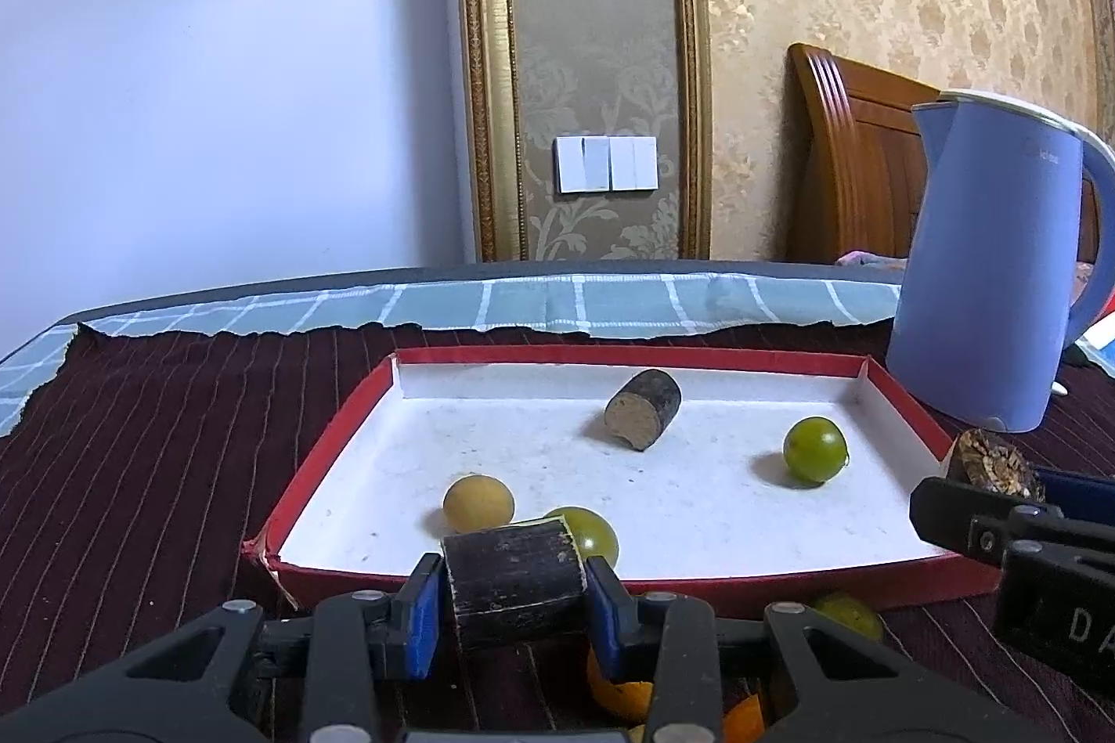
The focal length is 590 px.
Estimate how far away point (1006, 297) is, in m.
0.280
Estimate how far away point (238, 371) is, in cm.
43.5
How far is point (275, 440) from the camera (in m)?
0.346
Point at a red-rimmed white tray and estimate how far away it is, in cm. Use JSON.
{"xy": [708, 515], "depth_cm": 26.3}
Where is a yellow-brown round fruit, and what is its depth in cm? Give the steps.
Position in the image: (478, 501)
Edge pixels: (443, 508), (512, 496)
Size in pixels = √((512 − 443)² + (508 − 496)²) = 70 px
Physical size ≈ 3.0 cm
Depth = focal length × physical size / size in pixels = 590 × 3.0 / 70 = 25.3 cm
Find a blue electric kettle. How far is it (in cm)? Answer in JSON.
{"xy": [986, 317], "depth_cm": 29.5}
